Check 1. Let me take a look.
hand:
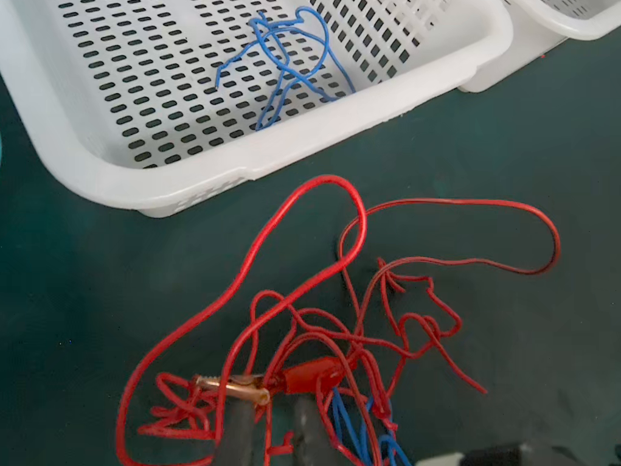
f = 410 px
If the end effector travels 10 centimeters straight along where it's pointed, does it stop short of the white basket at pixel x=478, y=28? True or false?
True

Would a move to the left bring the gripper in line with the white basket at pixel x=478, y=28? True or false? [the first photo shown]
False

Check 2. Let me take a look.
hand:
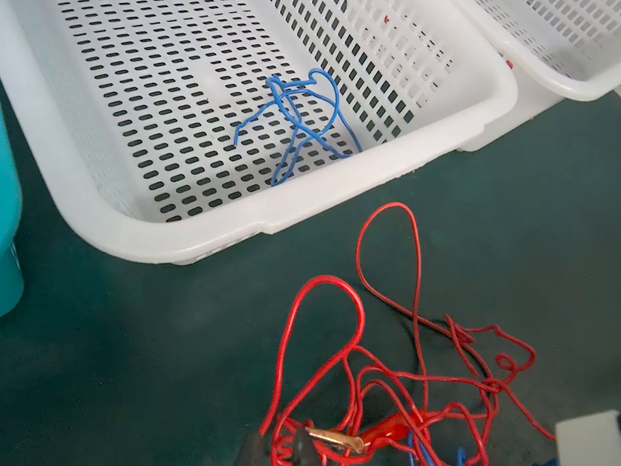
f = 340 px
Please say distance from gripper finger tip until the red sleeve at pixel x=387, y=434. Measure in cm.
13.0 centimeters from the fingertips.

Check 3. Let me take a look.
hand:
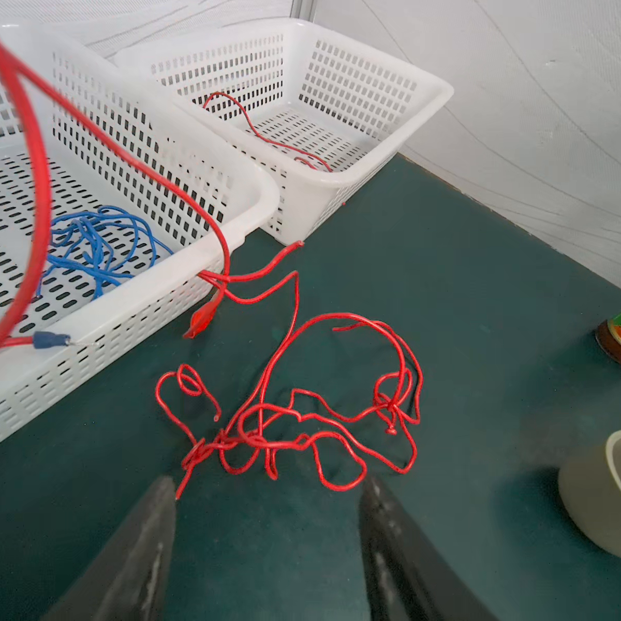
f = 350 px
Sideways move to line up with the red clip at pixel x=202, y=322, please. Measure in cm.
Roughly 4.8 centimeters left for the red clip at pixel x=202, y=322.

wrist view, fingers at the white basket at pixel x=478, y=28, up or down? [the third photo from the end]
In the picture, up.

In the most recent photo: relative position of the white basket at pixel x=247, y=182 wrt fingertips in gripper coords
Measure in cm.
0.9 centimeters left, 4.5 centimeters up and 19.5 centimeters forward, relative to the hand.

